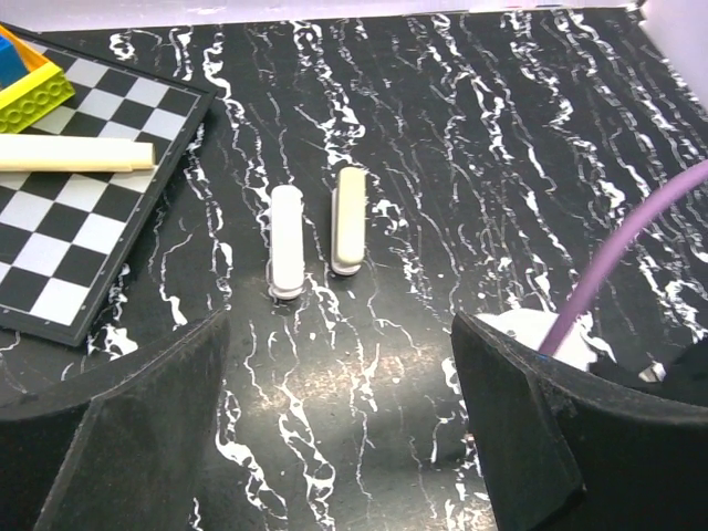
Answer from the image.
(1) Find the distance between pixel x=183, y=55 and the camera. A rough figure will do. Tell me briefly.
Solution: That's 542 millimetres.
(2) distance camera pixel x=639, y=95
A rough figure will do. Tell me briefly.
Solution: The camera is 662 millimetres from pixel x=639, y=95.
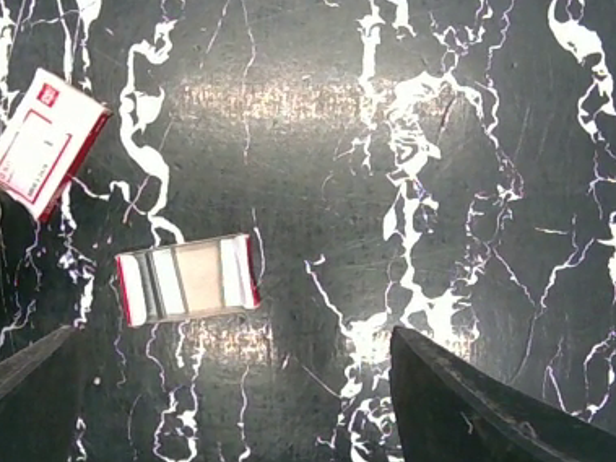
(3) Find the distance between pixel x=529, y=248 and the camera. A rough figure will do. Tell me briefly.
Solution: That's 337 millimetres.
(4) distance camera pixel x=130, y=124
A rough figure will do. Tell me briefly.
Solution: The camera is 328 millimetres from pixel x=130, y=124.
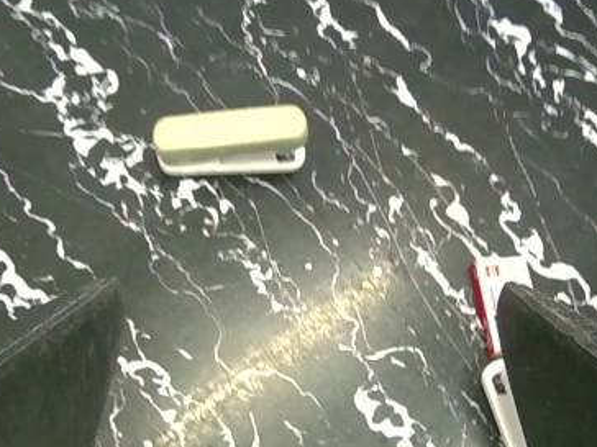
(5) Find the distance between pixel x=18, y=382 and the camera. A rough figure will do. Tell me briefly.
Solution: That's 99 millimetres.
(6) distance camera pixel x=9, y=172
A rough figure will do. Tell me briefly.
Solution: The camera is 454 millimetres from pixel x=9, y=172.
